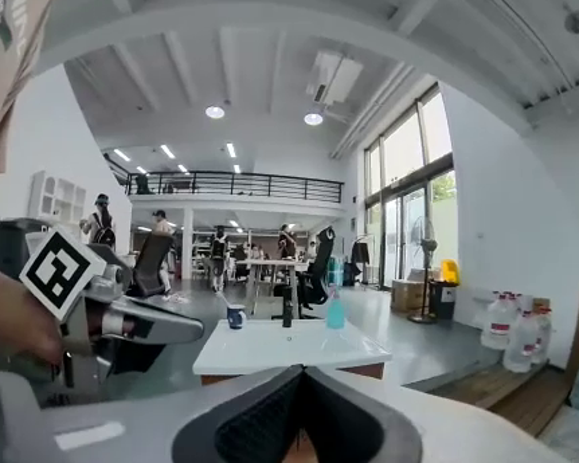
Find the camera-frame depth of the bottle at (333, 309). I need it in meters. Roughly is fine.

0.8 metres

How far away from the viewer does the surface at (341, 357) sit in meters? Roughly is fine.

0.5 metres

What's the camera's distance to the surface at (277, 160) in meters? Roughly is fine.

7.1 metres

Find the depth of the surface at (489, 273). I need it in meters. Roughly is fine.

1.8 metres

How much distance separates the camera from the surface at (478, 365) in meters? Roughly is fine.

1.0 metres

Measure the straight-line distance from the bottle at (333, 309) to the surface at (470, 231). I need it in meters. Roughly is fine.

2.7 metres

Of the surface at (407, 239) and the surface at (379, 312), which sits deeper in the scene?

the surface at (407, 239)

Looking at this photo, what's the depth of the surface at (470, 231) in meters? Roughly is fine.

2.2 metres

